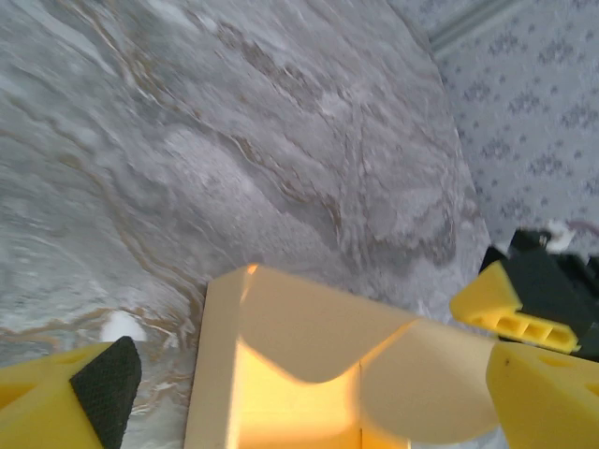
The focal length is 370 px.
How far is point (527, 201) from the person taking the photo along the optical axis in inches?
24.61

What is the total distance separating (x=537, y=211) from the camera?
61.6cm

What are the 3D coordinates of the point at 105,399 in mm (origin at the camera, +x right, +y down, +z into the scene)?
(-44, 39, 81)

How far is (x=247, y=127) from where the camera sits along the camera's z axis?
11.22 inches

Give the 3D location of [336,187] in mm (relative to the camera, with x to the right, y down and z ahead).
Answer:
(30, -35, 345)

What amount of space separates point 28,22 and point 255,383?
23.9 centimetres

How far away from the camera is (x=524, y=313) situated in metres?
0.196

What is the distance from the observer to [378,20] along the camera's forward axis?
52.8cm

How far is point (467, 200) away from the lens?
580 millimetres

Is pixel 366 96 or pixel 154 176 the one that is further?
pixel 366 96

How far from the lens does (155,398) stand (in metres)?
0.187

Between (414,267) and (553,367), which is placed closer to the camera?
(553,367)

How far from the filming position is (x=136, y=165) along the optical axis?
0.213 metres

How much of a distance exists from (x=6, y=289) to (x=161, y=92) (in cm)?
14.6

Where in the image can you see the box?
(282, 373)

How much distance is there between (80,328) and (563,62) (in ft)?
2.422

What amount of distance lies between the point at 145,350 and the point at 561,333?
0.221 m

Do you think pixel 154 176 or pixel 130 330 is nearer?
pixel 130 330
